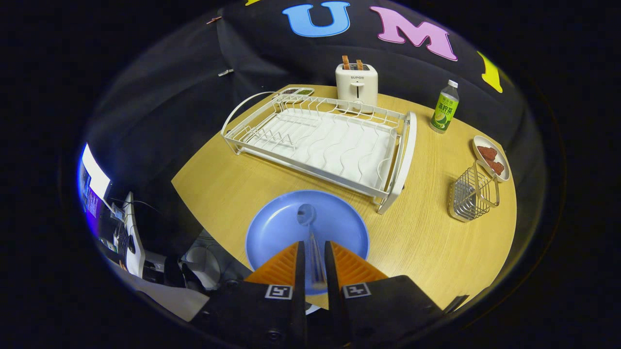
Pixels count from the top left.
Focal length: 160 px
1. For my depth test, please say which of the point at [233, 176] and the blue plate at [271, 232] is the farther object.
The point at [233, 176].
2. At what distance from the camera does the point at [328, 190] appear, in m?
0.307 m.
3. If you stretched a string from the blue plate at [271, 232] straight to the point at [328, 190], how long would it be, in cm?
13.9 cm.
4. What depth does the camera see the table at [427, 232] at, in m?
0.227 m.
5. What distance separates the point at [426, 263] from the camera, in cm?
19.1 cm.
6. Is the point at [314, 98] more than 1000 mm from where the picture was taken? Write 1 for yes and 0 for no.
0
